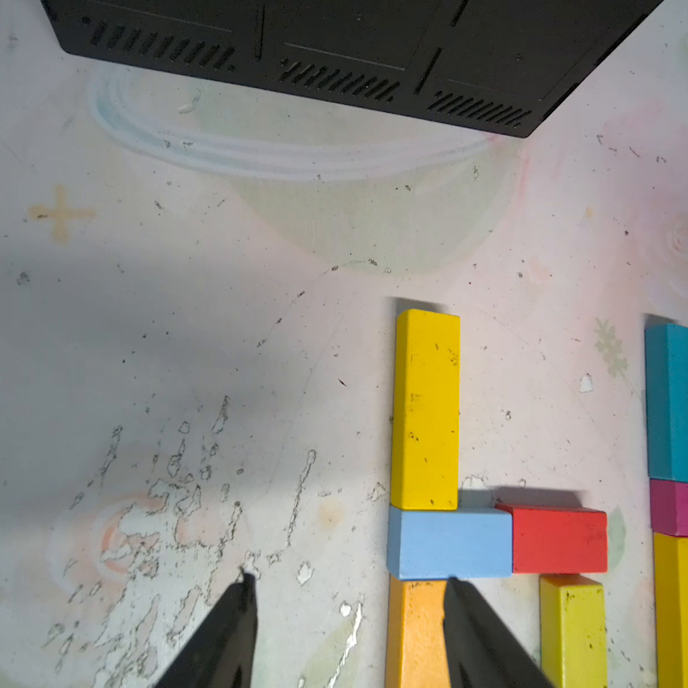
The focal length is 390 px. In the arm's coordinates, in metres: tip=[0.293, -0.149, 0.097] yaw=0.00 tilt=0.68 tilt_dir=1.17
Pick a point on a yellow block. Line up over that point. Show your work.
Yellow block: at (427, 333)
Going straight down, the gripper lands at: (294, 506)
Offset right in the image: about 0.062 m
Offset up in the image: about 0.076 m
Image right, in the arm's axes = (cos(yaw), sin(yaw)) = (cos(0.00), sin(0.00)) = (1.000, 0.000)
Image up, in the arm's axes = (-sin(yaw), cos(yaw)) = (0.000, 1.000)
Move = offset right * image right + offset up * image up = 0.062 * (1.000, 0.000) + 0.076 * (0.000, 1.000) = (0.062, 0.076) m
Target = tip + move = (0.293, -0.149) + (0.062, 0.076) = (0.355, -0.073) m
Length of the move = sqrt(0.062^2 + 0.076^2) = 0.098 m
Lined up before the move (within 0.02 m)? 0.098 >= 0.02, so no
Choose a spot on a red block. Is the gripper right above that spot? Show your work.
Red block: at (561, 540)
Going straight down, the gripper lands at: (294, 506)
Offset right in the image: about 0.136 m
Offset up in the image: about -0.022 m
Image right, in the arm's axes = (cos(yaw), sin(yaw)) = (cos(0.00), sin(0.00)) = (1.000, 0.000)
Image up, in the arm's axes = (-sin(yaw), cos(yaw)) = (0.000, 1.000)
Move = offset right * image right + offset up * image up = 0.136 * (1.000, 0.000) + (-0.022) * (0.000, 1.000) = (0.136, -0.022) m
Target = tip + move = (0.293, -0.149) + (0.136, -0.022) = (0.429, -0.171) m
Length of the move = sqrt(0.136^2 + (-0.022)^2) = 0.138 m
Lined up (within 0.02 m)? 0.138 >= 0.02, so no
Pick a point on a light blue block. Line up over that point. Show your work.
Light blue block: at (458, 543)
Going straight down, the gripper lands at: (294, 506)
Offset right in the image: about 0.075 m
Offset up in the image: about -0.018 m
Image right, in the arm's axes = (cos(yaw), sin(yaw)) = (cos(0.00), sin(0.00)) = (1.000, 0.000)
Image up, in the arm's axes = (-sin(yaw), cos(yaw)) = (0.000, 1.000)
Move = offset right * image right + offset up * image up = 0.075 * (1.000, 0.000) + (-0.018) * (0.000, 1.000) = (0.075, -0.018) m
Target = tip + move = (0.293, -0.149) + (0.075, -0.018) = (0.368, -0.167) m
Length of the move = sqrt(0.075^2 + (-0.018)^2) = 0.077 m
Lined up before the move (within 0.02 m)? 0.077 >= 0.02, so no
